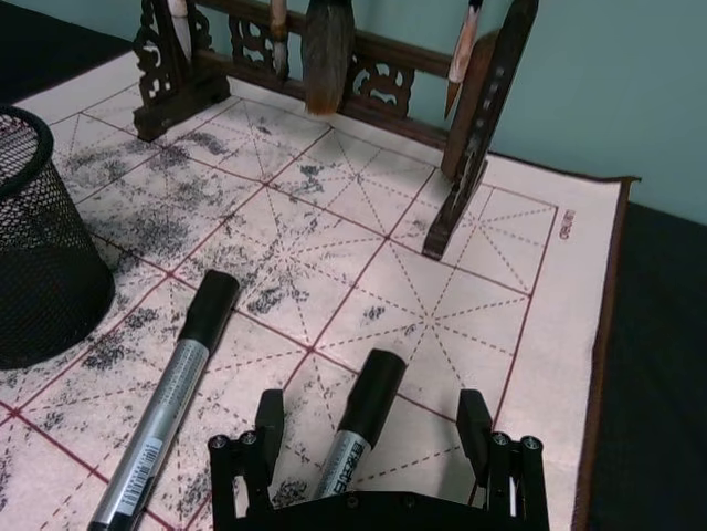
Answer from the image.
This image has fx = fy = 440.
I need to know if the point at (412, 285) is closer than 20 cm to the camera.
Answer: No
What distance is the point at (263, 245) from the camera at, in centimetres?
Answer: 27.7 cm
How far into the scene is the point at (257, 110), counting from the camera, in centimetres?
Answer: 38.8 cm
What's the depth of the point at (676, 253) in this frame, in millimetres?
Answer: 297 mm
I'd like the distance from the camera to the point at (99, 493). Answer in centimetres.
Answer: 17.8 cm
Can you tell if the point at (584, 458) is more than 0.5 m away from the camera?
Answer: No
